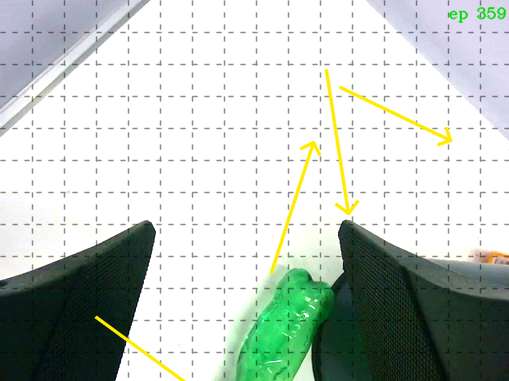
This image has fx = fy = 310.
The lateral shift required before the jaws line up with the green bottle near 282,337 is 1.2 in right.
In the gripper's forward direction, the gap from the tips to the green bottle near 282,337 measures 0.6 in.
